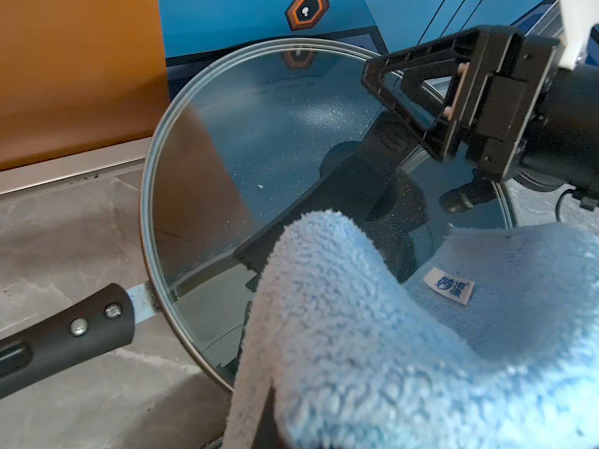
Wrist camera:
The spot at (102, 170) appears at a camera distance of 34.1cm.
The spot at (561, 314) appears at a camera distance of 8.7cm.
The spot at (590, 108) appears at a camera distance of 16.3cm.
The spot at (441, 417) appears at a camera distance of 6.9cm.
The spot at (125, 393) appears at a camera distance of 28.5cm.
